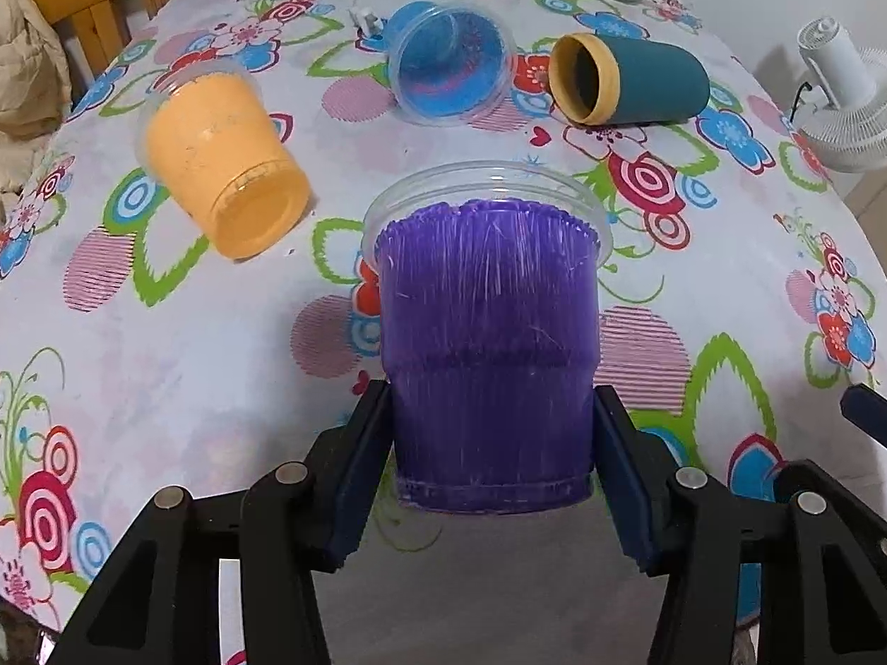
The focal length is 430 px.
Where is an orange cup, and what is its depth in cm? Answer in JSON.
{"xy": [228, 170], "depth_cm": 15.2}
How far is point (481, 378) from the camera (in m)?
0.09
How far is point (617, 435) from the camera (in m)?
0.09
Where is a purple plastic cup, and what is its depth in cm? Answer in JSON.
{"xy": [487, 350], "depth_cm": 9.3}
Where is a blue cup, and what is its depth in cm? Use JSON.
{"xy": [450, 64], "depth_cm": 28.1}
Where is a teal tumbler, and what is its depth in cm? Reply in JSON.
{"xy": [630, 82], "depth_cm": 23.9}
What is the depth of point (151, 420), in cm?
14.0
